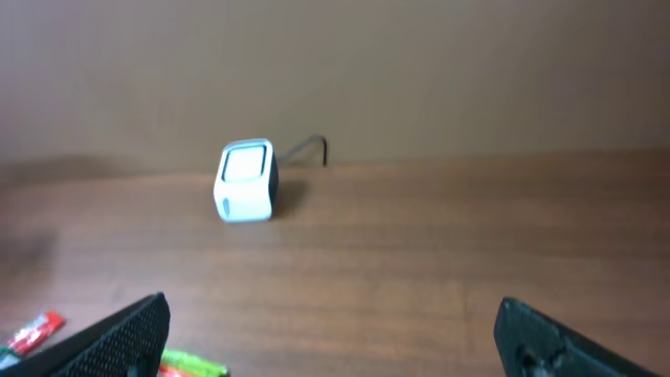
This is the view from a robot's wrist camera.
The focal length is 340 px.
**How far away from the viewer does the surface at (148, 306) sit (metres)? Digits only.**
0.085

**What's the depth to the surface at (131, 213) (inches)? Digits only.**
24.3

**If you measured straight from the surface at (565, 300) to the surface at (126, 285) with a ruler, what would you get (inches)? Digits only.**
21.3

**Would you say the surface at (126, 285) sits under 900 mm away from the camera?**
Yes

